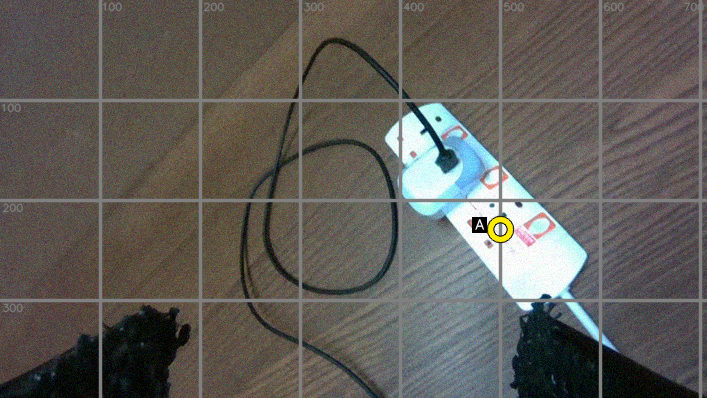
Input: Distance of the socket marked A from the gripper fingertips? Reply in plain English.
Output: My estimate: 23.9cm.
